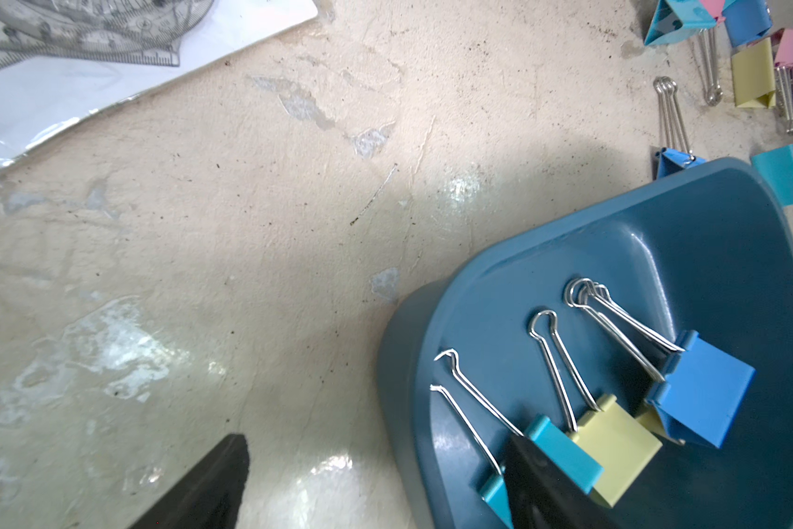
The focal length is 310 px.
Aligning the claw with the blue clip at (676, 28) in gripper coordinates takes 21.6 cm right and 13.5 cm up.
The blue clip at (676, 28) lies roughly 33.6 cm from the fingertips.
